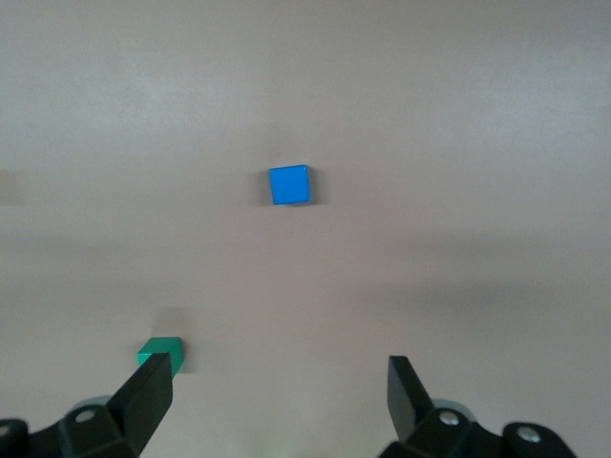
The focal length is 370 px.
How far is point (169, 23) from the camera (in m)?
0.50
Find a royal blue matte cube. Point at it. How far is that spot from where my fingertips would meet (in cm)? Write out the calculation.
Where the fingertips would meet: pixel (283, 364), depth ≈ 16.4 cm
Royal blue matte cube: pixel (289, 183), depth ≈ 49.8 cm
Forward = object depth − fingertip depth = 49.8 − 16.4 = 33.4 cm
Right of the fingertips ≈ -1.4 cm
Down from the fingertips ≈ -12.3 cm
Distance = √(forward² + right² + down²) = √(33.4² + (-1.4)² + (-12.3)²) = 35.6 cm
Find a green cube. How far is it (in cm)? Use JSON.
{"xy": [170, 345], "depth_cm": 57.7}
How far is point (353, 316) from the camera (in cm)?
58.4
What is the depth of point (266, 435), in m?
0.64
